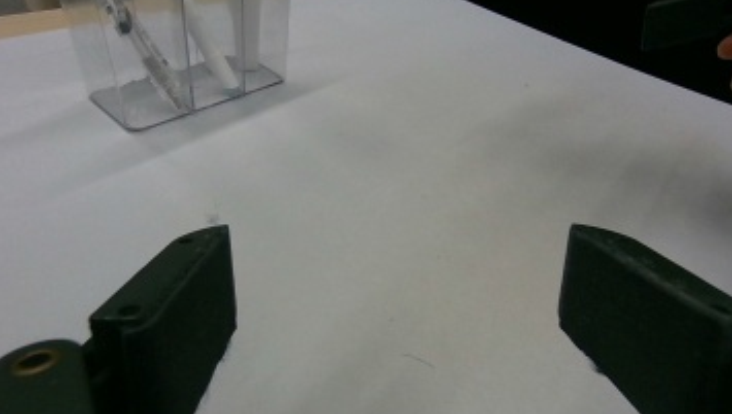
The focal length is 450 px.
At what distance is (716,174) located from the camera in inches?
13.73

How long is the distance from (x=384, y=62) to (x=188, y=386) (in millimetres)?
372

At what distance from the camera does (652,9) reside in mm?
253

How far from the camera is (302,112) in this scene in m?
0.321

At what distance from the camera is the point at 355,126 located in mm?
318

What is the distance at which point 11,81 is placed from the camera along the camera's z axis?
295 millimetres

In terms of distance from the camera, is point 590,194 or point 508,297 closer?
point 508,297

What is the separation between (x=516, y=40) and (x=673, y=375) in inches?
19.47

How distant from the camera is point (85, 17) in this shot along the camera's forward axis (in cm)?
24.2

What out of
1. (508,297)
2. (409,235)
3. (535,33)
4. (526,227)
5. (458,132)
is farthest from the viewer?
(535,33)

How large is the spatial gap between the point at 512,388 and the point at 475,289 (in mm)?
52

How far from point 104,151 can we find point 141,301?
0.753 ft

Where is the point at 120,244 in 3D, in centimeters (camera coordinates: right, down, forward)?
(-11.6, 1.8, 20.8)

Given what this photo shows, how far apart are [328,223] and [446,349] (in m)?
0.090

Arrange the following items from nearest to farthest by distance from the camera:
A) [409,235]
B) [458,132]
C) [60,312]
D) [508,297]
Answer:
[60,312], [508,297], [409,235], [458,132]

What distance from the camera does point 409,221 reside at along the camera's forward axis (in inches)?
9.95

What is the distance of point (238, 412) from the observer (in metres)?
0.160

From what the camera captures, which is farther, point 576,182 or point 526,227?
point 576,182

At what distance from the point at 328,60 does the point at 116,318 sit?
0.358 metres

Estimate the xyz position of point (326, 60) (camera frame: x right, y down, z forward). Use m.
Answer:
(-0.034, -0.127, 0.389)

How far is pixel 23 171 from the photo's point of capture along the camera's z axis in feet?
0.768

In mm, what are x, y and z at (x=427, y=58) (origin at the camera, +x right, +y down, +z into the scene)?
(59, -141, 427)

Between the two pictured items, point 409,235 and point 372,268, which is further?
point 409,235
